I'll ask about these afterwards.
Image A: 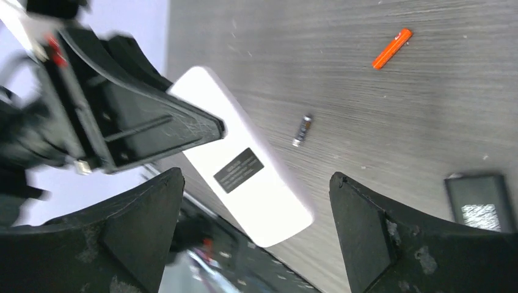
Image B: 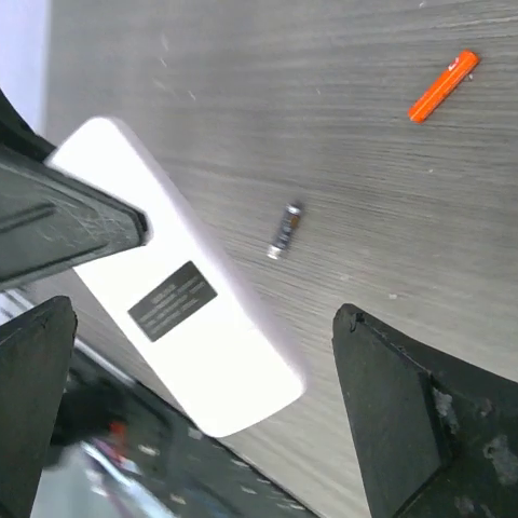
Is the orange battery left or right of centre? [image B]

right

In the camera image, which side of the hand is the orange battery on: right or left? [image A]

right

